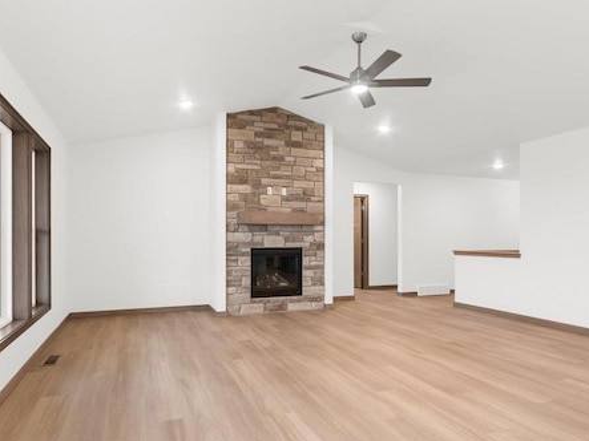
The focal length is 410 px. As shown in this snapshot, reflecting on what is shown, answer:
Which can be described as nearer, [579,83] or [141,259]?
[579,83]

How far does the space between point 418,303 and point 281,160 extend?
3426mm

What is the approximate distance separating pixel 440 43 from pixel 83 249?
16.8 feet

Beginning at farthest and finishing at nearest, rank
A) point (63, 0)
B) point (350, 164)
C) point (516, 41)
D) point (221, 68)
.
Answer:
point (350, 164), point (221, 68), point (516, 41), point (63, 0)

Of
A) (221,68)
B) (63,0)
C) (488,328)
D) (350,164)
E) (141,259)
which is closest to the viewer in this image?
(63,0)

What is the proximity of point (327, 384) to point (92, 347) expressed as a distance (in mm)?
2591

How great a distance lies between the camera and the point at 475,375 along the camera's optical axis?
10.7 feet

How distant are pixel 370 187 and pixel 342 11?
5865 millimetres

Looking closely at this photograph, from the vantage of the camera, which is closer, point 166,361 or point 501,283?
point 166,361

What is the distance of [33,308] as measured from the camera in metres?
4.16

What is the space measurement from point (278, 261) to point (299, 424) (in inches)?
158

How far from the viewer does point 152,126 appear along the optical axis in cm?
580

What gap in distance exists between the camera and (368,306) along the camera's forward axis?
6.77 meters

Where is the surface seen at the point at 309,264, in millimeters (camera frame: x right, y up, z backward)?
(232, -706, -6390)

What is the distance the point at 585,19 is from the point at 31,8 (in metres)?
3.79

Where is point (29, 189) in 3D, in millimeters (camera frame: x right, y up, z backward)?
(-2372, 274, -3716)

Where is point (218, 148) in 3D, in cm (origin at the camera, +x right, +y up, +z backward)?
(-108, 103, -595)

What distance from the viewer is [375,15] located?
11.9 ft

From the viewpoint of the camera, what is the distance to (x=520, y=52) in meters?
3.73

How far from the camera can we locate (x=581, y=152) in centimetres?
490

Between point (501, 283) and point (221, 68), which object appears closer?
point (221, 68)

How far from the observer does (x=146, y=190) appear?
6.04 metres

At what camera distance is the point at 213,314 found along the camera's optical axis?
5939 mm
